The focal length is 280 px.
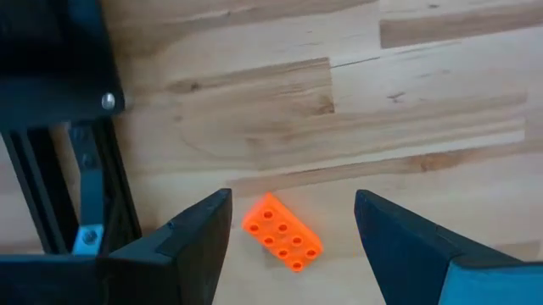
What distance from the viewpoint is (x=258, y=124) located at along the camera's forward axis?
0.224 m

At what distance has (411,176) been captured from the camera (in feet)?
0.768

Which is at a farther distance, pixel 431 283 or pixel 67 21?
pixel 67 21

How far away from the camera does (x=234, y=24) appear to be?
206 mm

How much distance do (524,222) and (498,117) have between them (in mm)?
102

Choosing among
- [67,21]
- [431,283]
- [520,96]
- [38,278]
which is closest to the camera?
[38,278]

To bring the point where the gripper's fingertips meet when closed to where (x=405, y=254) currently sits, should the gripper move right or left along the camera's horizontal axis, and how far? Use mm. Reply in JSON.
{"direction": "right", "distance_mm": 26}

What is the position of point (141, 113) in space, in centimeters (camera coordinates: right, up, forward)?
(-10.7, 3.3, 22.2)

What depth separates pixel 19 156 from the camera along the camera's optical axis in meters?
0.207

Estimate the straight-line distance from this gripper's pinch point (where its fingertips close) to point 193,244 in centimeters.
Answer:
5.3

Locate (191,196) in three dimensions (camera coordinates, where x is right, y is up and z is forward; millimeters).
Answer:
(-71, -36, 239)

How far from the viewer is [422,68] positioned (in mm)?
213

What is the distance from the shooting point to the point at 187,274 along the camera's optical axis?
0.205 ft

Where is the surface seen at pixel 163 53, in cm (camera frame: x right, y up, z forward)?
(-8.5, 7.8, 21.1)

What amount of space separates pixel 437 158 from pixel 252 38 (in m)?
0.181

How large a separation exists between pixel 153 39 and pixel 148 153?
0.091m

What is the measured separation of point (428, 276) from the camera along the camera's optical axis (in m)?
0.065

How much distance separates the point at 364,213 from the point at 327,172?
13.6cm

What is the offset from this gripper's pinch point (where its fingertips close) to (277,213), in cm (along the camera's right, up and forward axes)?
(-0.6, -2.9, 11.2)

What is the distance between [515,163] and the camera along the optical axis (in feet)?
0.757

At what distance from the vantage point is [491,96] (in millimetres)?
218

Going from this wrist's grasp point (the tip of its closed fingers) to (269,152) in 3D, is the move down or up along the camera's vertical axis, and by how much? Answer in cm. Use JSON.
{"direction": "up", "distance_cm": 2.1}

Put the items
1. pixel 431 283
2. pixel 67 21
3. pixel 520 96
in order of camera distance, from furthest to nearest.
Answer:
pixel 520 96, pixel 67 21, pixel 431 283

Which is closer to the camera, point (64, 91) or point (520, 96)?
point (64, 91)

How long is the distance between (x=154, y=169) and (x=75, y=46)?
0.104 metres

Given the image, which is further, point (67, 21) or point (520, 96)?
point (520, 96)

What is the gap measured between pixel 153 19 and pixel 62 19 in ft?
0.187
